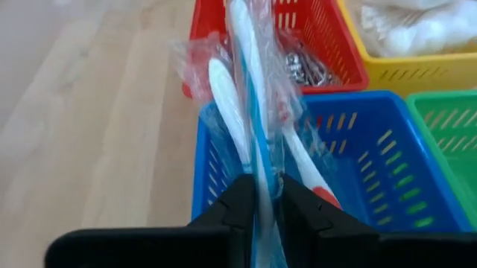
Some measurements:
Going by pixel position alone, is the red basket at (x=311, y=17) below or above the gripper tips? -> above
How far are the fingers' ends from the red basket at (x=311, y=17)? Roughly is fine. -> 0.19 metres
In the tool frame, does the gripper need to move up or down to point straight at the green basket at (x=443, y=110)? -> up
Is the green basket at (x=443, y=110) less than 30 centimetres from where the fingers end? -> yes
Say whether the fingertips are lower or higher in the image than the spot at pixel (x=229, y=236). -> higher
